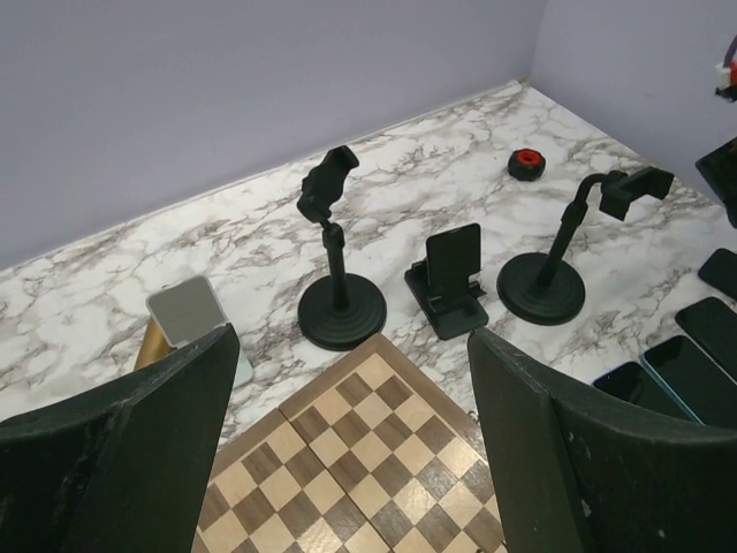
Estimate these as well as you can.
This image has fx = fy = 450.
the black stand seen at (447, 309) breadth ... 0.087 m
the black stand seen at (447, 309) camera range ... 0.565 m
